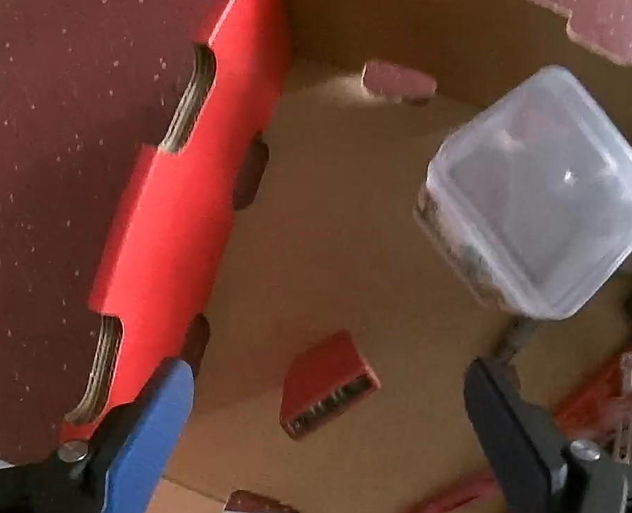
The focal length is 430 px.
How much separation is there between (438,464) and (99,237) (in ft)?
0.697

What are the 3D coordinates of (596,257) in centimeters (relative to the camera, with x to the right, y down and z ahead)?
(9.0, 0.1, 11.8)

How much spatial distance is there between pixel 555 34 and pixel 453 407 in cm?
17.1

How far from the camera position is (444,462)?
0.607ft

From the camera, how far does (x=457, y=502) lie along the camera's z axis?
0.177 meters

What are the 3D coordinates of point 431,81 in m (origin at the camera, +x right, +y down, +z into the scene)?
(0.062, -0.094, 0.210)

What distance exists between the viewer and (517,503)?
2.80 inches

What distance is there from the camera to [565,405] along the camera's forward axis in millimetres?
179

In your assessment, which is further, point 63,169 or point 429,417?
point 63,169

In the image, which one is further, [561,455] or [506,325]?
[506,325]

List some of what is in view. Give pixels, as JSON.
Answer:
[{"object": "small red block", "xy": [329, 392]}]

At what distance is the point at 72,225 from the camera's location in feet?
0.716

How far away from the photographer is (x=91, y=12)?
0.238m

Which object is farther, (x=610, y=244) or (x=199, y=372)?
(x=199, y=372)

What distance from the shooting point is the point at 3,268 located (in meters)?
0.220

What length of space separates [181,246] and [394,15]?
13.0cm

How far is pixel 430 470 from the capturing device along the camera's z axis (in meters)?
0.185

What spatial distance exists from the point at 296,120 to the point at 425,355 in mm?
132
